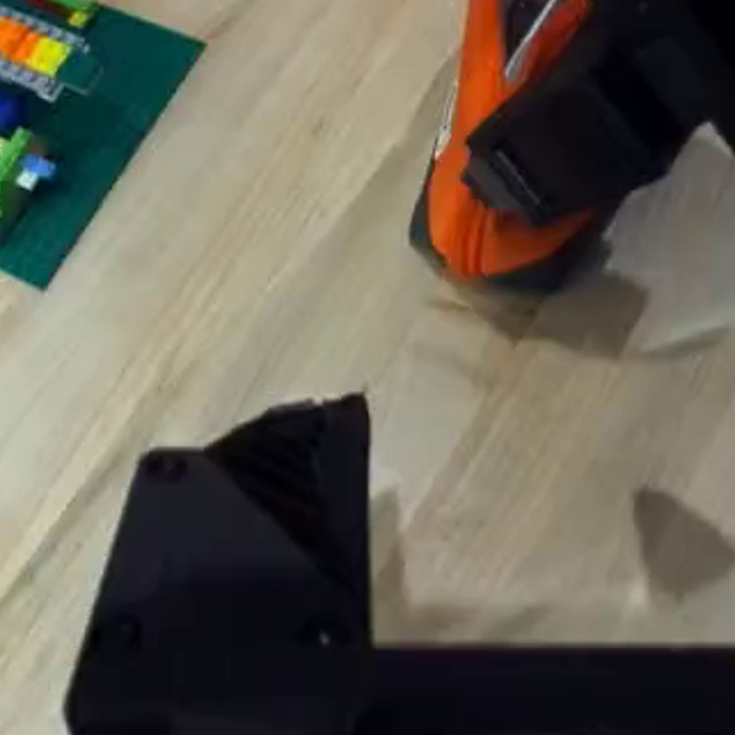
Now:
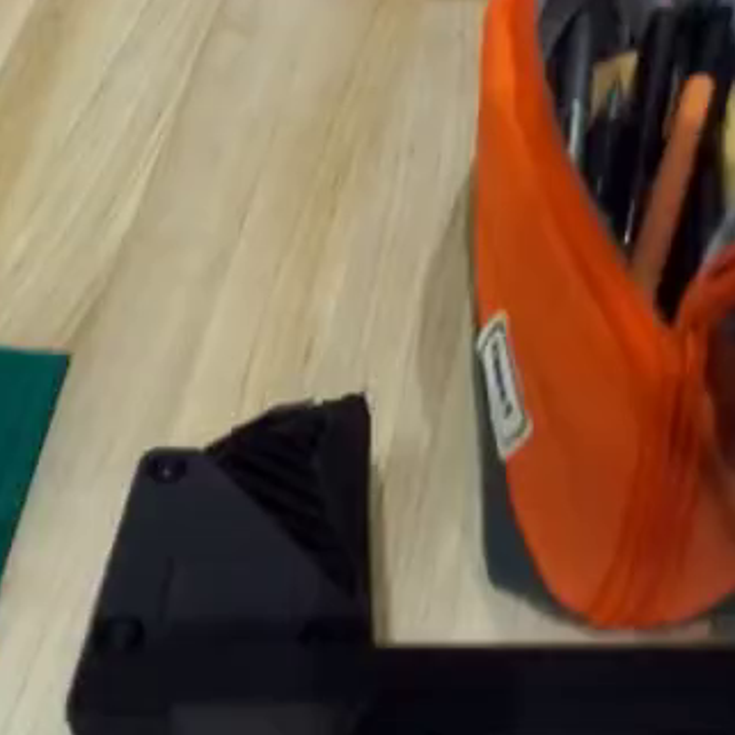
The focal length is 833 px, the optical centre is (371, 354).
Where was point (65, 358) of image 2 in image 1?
[202, 45]
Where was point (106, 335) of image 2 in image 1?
[231, 39]
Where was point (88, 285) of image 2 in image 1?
[229, 2]
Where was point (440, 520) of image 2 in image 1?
[398, 203]
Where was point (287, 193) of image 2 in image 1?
out of view
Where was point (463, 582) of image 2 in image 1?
[398, 241]
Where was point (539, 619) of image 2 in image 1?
[434, 272]
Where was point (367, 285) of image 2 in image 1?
[408, 51]
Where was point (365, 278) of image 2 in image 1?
[408, 46]
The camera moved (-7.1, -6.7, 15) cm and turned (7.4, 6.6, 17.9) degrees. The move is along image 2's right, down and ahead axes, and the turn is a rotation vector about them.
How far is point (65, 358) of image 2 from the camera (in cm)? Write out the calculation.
Same point in image 1: (202, 45)
Lens distortion: small
With the camera's turn undone = (202, 45) rotated by (-7.4, -6.6, -17.9) degrees = (37, 233)
Parallax in y = 233 - 358 = -125 px
Pixels from centre = 233 - 354 = -121 px
Depth = (focal length * move down - pixels from centre * move ahead) / parallax = (833 * (-6.7) - (-121) * 15) / (-125) = (-5581.1 - (-1815)) / (-125) = -3766.1 / (-125) = 30.1 cm
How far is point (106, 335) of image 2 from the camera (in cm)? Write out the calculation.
Same point in image 1: (231, 39)
Lens distortion: small
With the camera's turn undone = (231, 39) rotated by (-7.4, -6.6, -17.9) degrees = (64, 219)
Parallax in y = 219 - 335 = -116 px
Pixels from centre = 219 - 354 = -135 px
Depth = (focal length * move down - pixels from centre * move ahead) / parallax = (833 * (-6.7) - (-135) * 15) / (-116) = (-5581.1 - (-2025)) / (-116) = -3556.1 / (-116) = 30.7 cm
